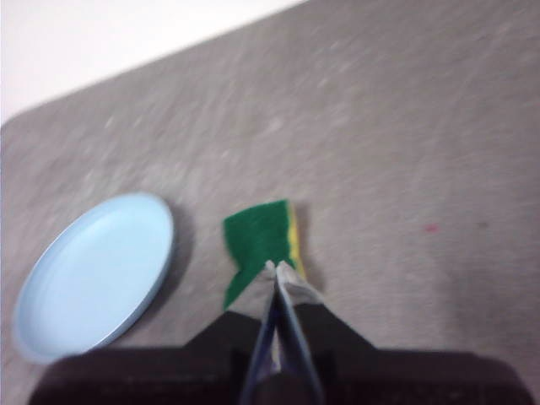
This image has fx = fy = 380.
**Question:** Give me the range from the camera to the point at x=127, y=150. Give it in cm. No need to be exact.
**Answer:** 59 cm

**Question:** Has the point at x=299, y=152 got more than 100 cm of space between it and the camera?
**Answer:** No

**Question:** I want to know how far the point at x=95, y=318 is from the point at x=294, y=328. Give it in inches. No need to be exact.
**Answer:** 14 in

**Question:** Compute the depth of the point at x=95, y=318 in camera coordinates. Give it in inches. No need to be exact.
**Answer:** 15 in

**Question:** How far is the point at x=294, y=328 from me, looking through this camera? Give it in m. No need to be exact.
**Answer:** 0.09 m

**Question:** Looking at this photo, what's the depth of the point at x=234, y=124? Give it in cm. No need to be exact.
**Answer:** 51 cm

